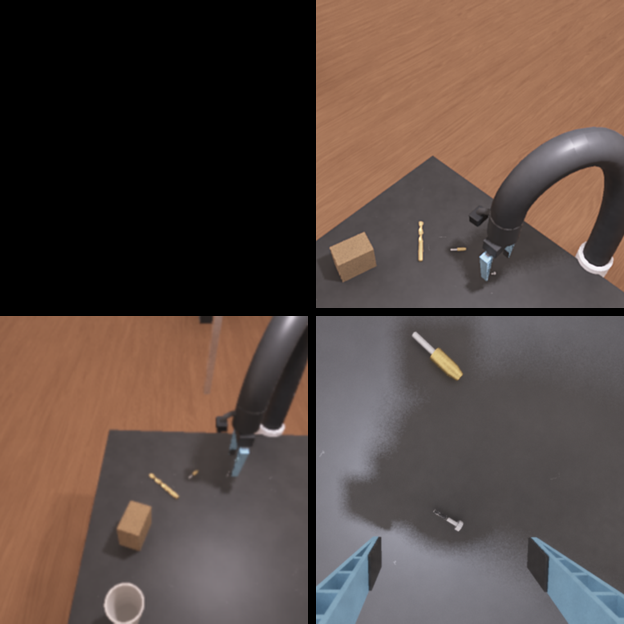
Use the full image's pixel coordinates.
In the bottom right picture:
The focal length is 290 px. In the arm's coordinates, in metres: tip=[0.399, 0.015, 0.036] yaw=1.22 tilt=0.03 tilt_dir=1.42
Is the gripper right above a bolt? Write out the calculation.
Bolt: at (449, 520)
Going straight down, the gripper lands at: (448, 525)
Error right in the picture ≈ 0.001 m
Error up in the picture ≈ 0.004 m
Picture right, in the arm's axes = (cos(yaw), sin(yaw)) = (cos(1.22), sin(1.22)) = (0.344, 0.939)
Picture up, in the arm's axes = (-sin(yaw), cos(yaw)) = (-0.939, 0.344)
Move = error right × picture right + error up × picture up = 0.001 × (0.344, 0.939) + 0.004 × (-0.939, 0.344) = (-0.003, 0.002) m
Target = tip + move = (0.399, 0.015) + (-0.003, 0.002) = (0.396, 0.017) m
Length of the move = √((-0.003)² + 0.002²) = 0.004 m
Lined up (within 0.02 m)? 0.004 < 0.02, so yes
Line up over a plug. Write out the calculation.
Plug: at (440, 358)
Going straight down, the gripper lands at: (448, 525)
Error right in the picture ≈ -0.006 m
Error up in the picture ≈ 0.111 m
Picture right, in the arm's axes = (cos(yaw), sin(yaw)) = (cos(1.22), sin(1.22)) = (0.344, 0.939)
Picture up, in the arm's axes = (-sin(yaw), cos(yaw)) = (-0.939, 0.344)
Move = error right × picture right + error up × picture up = -0.006 × (0.344, 0.939) + 0.111 × (-0.939, 0.344) = (-0.106, 0.033) m
Target = tip + move = (0.399, 0.015) + (-0.106, 0.033) = (0.293, 0.048) m
Length of the move = √((-0.106)² + 0.033²) = 0.111 m
Lined up before the move (within 0.02 m)? 0.111 ≥ 0.02, so no
